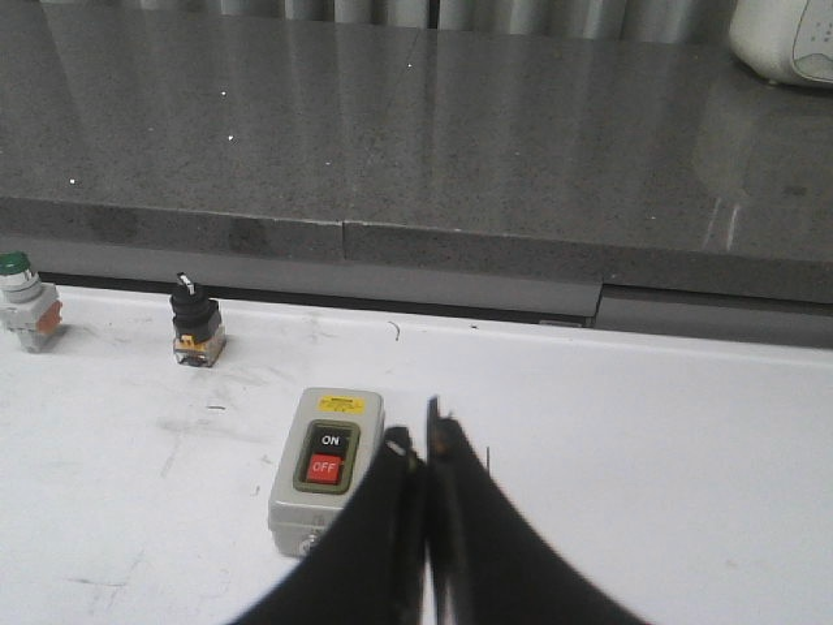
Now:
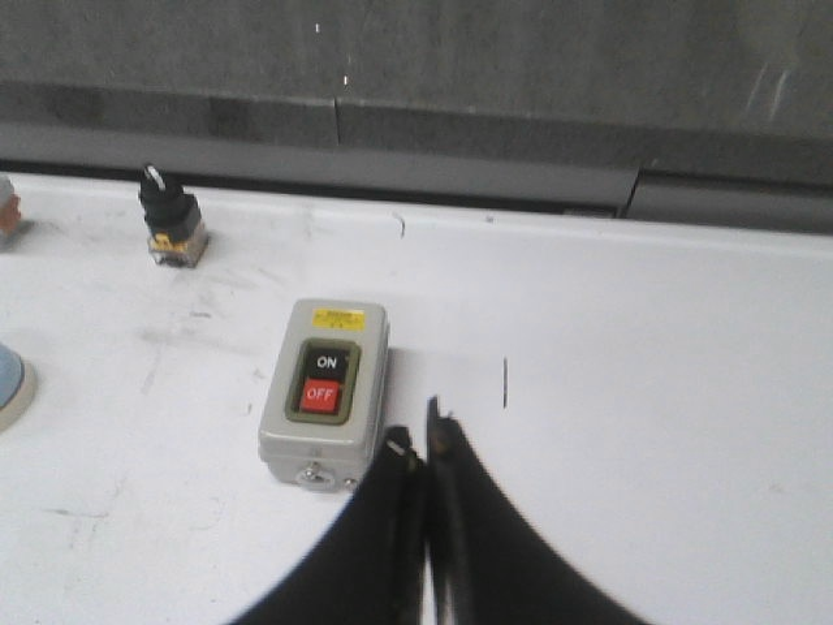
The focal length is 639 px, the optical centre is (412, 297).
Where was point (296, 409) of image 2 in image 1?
[302, 480]
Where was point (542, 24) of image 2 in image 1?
[517, 163]
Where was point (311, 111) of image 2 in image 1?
[321, 231]
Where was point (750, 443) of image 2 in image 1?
[712, 522]
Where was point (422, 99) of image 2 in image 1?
[415, 222]
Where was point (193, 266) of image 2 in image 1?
[210, 365]
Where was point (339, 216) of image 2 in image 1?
[341, 321]
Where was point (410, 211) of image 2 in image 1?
[404, 319]
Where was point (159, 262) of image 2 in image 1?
[181, 361]
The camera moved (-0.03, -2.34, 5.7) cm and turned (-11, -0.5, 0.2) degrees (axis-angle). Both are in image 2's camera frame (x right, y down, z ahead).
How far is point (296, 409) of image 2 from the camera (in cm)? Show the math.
In image 1: (302, 480)
Lens distortion: small
Without the rotation = (302, 480) rotated by (11, 0.5, -0.2) degrees = (312, 353)
Disparity in y = 353 - 409 = -56 px
Pixels from centre = 353 - 297 = 56 px
Depth = (focal length * move down - pixels from centre * move ahead) / disparity = (639 * (-2.34) - 56 * 5.7) / (-56) = (-1495.26 - 319.2) / (-56) = -1814.46 / (-56) = 32.4 cm
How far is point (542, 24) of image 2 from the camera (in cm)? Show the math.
In image 1: (517, 163)
Lens distortion: small
Without the rotation = (517, 163) rotated by (11, 0.5, -0.2) degrees = (529, 27)
Disparity in x = 529 - 542 = -13 px
Pixels from centre = 529 - 412 = 117 px
Depth = (focal length * move right - pixels from centre * move ahead) / disparity = (639 * (-0.03) - 117 * 5.7) / (-13) = (-19.17 - 666.9) / (-13) = -686.07 / (-13) = 52.8 cm
